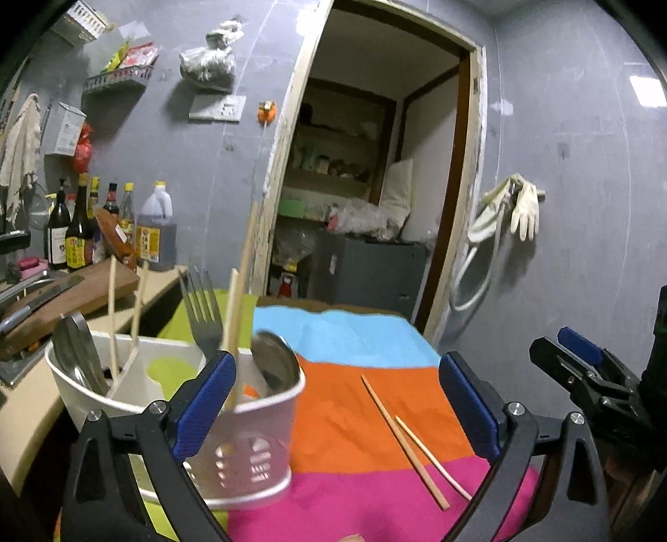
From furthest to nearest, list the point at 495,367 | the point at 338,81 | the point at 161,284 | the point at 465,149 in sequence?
1. the point at 338,81
2. the point at 465,149
3. the point at 495,367
4. the point at 161,284

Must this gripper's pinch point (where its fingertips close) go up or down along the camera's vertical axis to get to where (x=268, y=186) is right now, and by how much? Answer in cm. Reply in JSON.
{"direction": "up", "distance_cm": 31.8}

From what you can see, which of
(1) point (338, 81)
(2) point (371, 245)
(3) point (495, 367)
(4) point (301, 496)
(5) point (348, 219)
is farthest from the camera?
(1) point (338, 81)

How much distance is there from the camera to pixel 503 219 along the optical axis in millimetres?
755

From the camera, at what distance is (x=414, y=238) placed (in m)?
1.514

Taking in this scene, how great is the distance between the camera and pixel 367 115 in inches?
73.12

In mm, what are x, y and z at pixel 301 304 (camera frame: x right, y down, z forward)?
(-74, 52, 565)

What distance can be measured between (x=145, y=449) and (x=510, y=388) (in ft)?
3.203

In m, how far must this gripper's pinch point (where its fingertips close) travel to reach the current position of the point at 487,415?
0.083

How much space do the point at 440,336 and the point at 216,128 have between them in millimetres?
1132

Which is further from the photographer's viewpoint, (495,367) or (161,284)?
(495,367)

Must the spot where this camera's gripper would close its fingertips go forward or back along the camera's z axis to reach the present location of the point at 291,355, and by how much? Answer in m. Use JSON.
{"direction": "forward", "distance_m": 0.021}

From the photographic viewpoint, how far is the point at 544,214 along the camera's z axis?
0.626m

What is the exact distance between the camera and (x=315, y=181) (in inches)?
77.68

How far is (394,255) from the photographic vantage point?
4.195 feet

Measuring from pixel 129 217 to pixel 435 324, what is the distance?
47.52 inches

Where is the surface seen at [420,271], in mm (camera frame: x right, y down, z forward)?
(468, -54, 1359)

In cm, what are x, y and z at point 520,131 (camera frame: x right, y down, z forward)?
(73.9, -60.0, 68.6)

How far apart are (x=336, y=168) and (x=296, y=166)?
0.330 metres

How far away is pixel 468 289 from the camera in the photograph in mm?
944

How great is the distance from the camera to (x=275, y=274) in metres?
1.978

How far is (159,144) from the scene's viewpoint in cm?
57.0

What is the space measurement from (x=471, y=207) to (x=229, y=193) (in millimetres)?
868

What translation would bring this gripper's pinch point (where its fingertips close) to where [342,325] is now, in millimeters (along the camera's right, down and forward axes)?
(15, 50, 362)

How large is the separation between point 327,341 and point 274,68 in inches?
31.97

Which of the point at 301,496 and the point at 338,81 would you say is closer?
the point at 301,496
